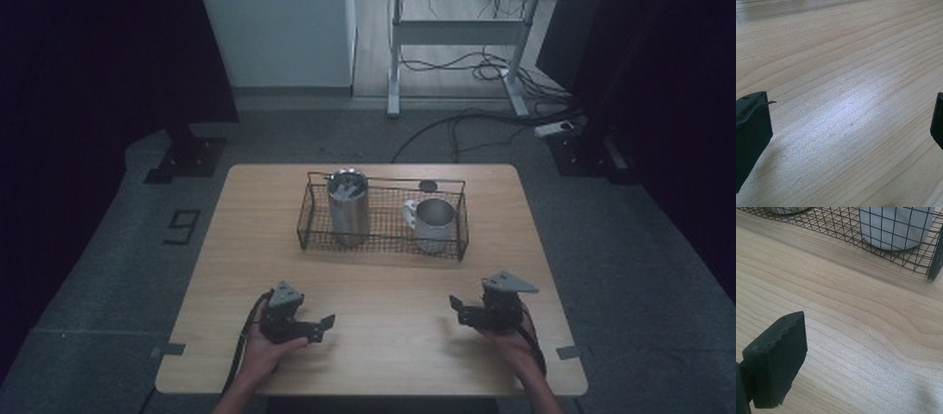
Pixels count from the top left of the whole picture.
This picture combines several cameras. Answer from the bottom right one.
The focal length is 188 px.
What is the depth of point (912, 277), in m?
0.193
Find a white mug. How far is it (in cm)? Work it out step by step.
Location: (896, 226)
Opposite edges: (861, 228), (929, 228)
Span in pixels = 929 - 861 = 68 px
True span ≈ 7.4 cm
Depth = focal length * true span / span in pixels = 188 * 7.4 / 68 = 20.5 cm
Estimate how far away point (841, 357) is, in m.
0.145
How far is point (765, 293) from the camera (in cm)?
18.8
